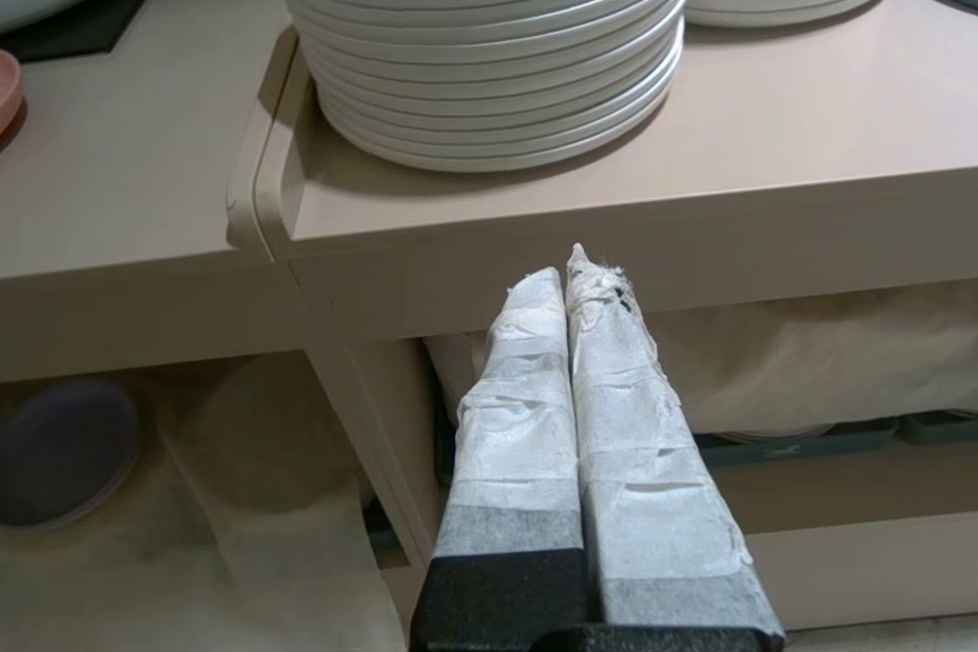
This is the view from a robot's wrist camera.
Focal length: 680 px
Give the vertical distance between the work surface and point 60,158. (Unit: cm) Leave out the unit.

0.0

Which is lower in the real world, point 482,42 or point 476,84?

point 476,84

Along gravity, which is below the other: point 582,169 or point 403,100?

point 582,169

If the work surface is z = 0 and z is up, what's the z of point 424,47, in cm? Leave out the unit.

8.3

